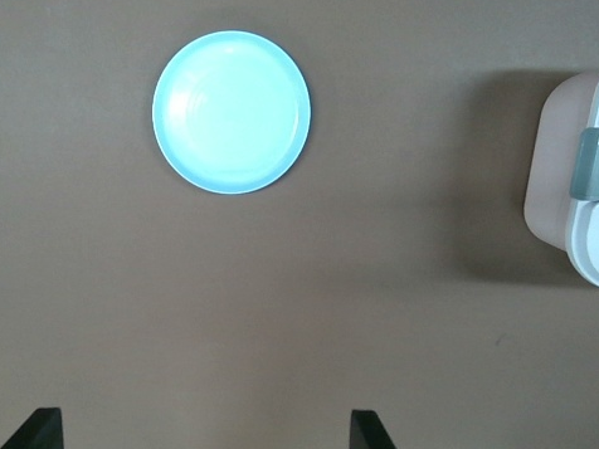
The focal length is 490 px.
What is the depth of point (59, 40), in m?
0.58
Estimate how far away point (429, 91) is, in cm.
57.3
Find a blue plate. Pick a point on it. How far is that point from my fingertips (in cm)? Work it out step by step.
Where the fingertips would meet: at (206, 437), depth ≈ 16.4 cm
Blue plate: at (230, 108), depth ≈ 58.2 cm
Ahead = object depth - fingertip depth = 58.2 - 16.4 = 41.8 cm
Right of the fingertips ≈ 0.3 cm
Down from the fingertips ≈ -23.5 cm
Distance = sqrt(ahead^2 + right^2 + down^2) = sqrt(41.8^2 + 0.3^2 + (-23.5)^2) = 48.0 cm
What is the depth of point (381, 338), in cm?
64.4
